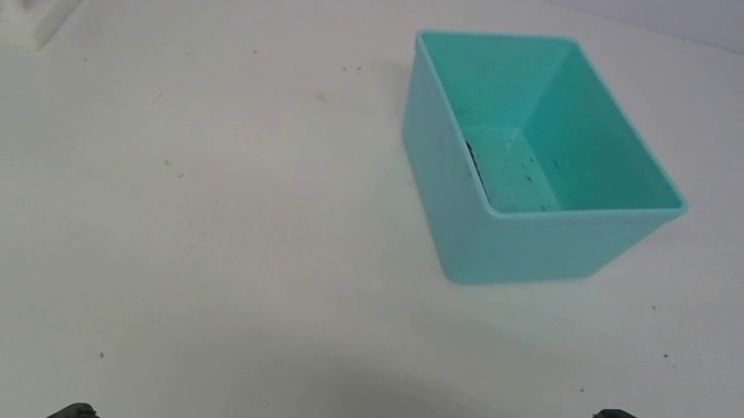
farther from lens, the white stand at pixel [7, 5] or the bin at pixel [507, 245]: white stand
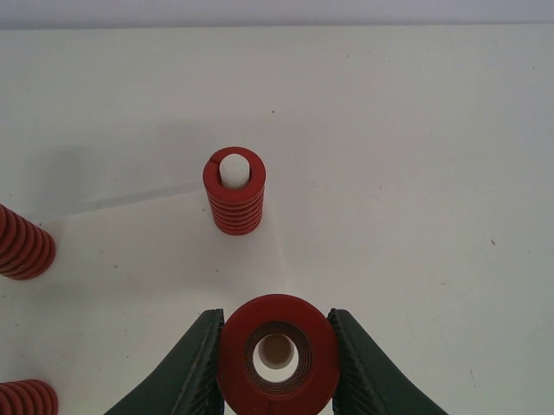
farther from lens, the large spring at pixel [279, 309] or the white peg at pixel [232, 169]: white peg
